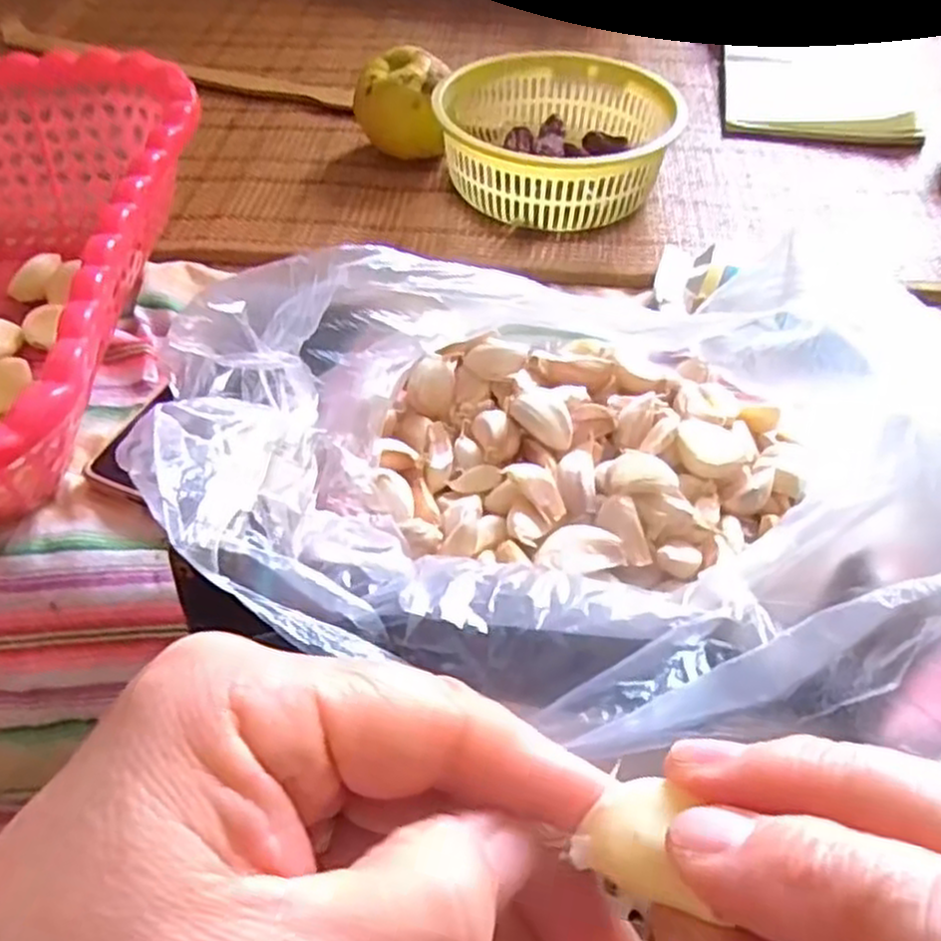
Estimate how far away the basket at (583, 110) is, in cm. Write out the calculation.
Edge pixels: (433, 110), (688, 110)
Real size ≈ 16.6 cm
Size in the image = 688 - 433 = 255 px
Focal length ≈ 790 px
Distance = focal length * real size / size in the image = 790 * 16.6 / 255 = 51.4 cm
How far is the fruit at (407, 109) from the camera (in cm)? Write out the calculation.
Edge pixels: (400, 45), (401, 159)
Real size ≈ 7.6 cm
Size in the image = sqrt((401 - 400)^2 + (159 - 45)^2) = 114 px
Distance = focal length * real size / size in the image = 790 * 7.6 / 114 = 52.7 cm
